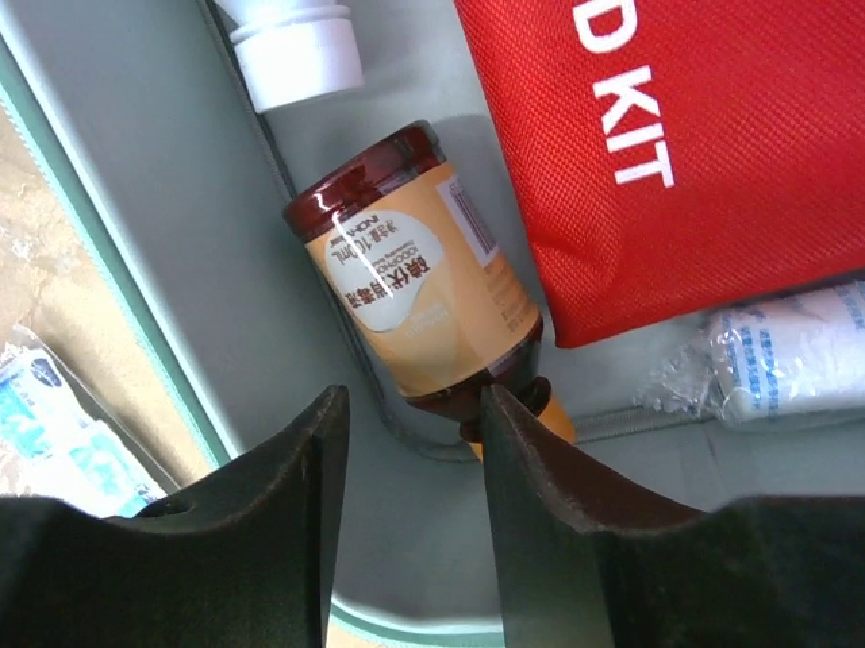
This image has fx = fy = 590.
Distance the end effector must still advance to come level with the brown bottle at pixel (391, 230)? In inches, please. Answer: 1 in
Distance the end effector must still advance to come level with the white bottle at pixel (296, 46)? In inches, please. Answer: 2 in
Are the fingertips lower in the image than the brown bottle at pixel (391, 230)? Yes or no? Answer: yes
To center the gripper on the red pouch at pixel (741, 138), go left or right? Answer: right
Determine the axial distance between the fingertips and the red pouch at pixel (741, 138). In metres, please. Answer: 0.03 m
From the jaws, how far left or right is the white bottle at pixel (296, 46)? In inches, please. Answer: left: 1 in
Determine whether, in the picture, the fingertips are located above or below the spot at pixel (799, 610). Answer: above
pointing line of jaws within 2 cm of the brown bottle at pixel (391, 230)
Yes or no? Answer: no
